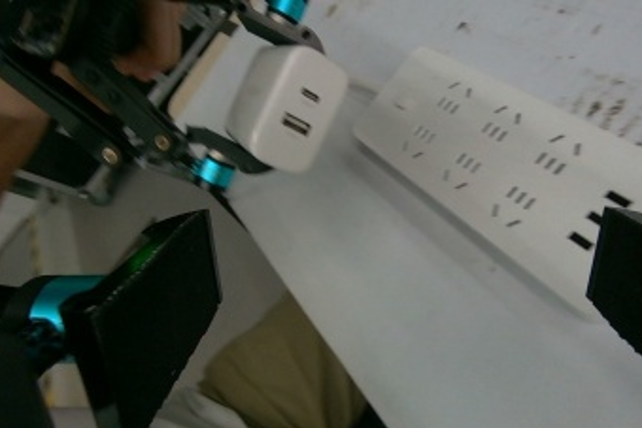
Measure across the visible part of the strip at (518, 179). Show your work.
Real size ~ 8.6 cm
Edges: (479, 232), (568, 113)
Apparent size = sqrt((568 - 479)**2 + (232 - 113)**2) = 149 px
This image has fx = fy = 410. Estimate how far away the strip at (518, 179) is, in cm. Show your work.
Depth = focal length * real size / apparent size = 410 * 8.6 / 149 = 23.7 cm
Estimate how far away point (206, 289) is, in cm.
9.5
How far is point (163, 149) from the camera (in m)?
0.170
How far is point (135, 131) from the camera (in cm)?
16.8
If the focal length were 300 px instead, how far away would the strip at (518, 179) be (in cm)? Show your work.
Depth = focal length * real size / apparent size = 300 * 8.6 / 149 = 17.3 cm
